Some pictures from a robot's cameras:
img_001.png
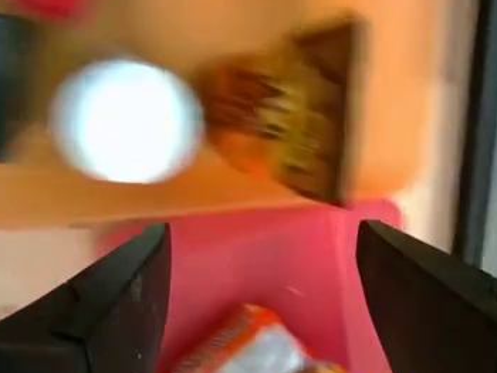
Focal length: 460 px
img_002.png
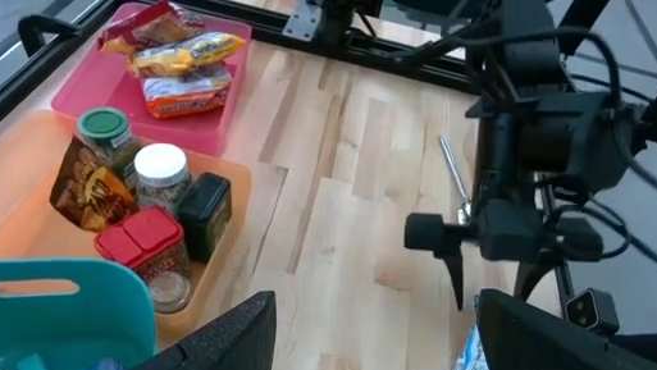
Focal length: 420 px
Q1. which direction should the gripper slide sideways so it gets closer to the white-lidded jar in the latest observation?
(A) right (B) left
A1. B

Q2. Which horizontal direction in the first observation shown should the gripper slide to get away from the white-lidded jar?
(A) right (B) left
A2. A

